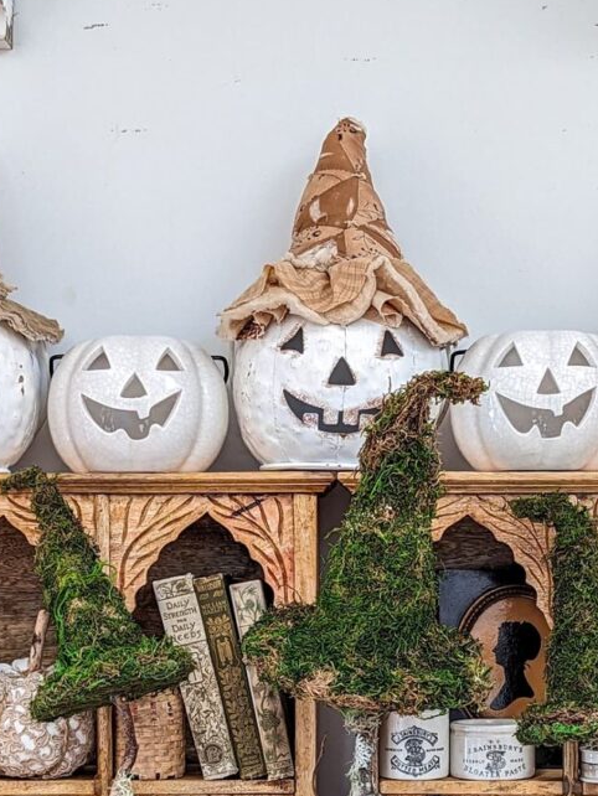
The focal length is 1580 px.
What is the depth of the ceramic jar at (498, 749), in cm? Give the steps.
Edge pixels: (450, 749), (535, 750)
Actual span ≈ 15.3 cm
Apparent span = √((535 - 450)² + (750 - 749)²) = 85 px
Distance = focal length × actual span / apparent span = 1580 × 15.3 / 85 = 284.4 cm
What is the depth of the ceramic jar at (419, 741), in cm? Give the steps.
Edge pixels: (379, 746), (449, 746)
Actual span ≈ 12.4 cm
Apparent span = 449 - 379 = 70 px
Distance = focal length × actual span / apparent span = 1580 × 12.4 / 70 = 279.9 cm
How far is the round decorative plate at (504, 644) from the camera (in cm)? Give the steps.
Edge pixels: (486, 591), (520, 716)
Actual span ≈ 24.8 cm
Apparent span = √((520 - 486)² + (716 - 591)²) = 130 px
Distance = focal length × actual span / apparent span = 1580 × 24.8 / 130 = 301.4 cm
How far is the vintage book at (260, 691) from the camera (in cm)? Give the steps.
Edge pixels: (245, 581), (280, 780)
Actual span ≈ 36.2 cm
Apparent span = √((280 - 245)² + (780 - 581)²) = 202 px
Distance = focal length × actual span / apparent span = 1580 × 36.2 / 202 = 283.1 cm
